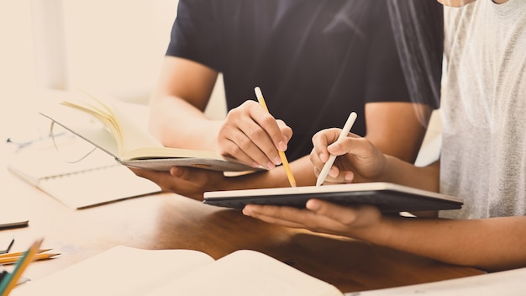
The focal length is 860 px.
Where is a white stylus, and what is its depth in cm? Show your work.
Position in the image: (333, 156)
Edges: (318, 185), (355, 112)
Apparent size = √((355 − 318)² + (185 − 112)²) = 82 px
Actual size ≈ 9.6 cm
Distance = focal length × actual size / apparent size = 860 × 9.6 / 82 = 100.7 cm
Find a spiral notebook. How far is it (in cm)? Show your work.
Position in the image: (80, 177)
Edges: (7, 164), (159, 191)
Apparent size = √((159 − 7)² + (191 − 164)²) = 154 px
Actual size ≈ 22.7 cm
Distance = focal length × actual size / apparent size = 860 × 22.7 / 154 = 126.8 cm
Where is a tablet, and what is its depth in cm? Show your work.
Position in the image: (339, 195)
Edges: (206, 195), (460, 200)
Apparent size = √((460 − 206)² + (200 − 195)²) = 254 px
Actual size ≈ 25.4 cm
Distance = focal length × actual size / apparent size = 860 × 25.4 / 254 = 86.0 cm
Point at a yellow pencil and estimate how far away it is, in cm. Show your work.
Position in the image: (281, 153)
Edges: (256, 87), (294, 186)
Apparent size = √((294 − 256)² + (186 − 87)²) = 106 px
Actual size ≈ 13.4 cm
Distance = focal length × actual size / apparent size = 860 × 13.4 / 106 = 108.7 cm
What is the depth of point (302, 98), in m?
1.548
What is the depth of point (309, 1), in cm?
153.8
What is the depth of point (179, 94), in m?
1.478
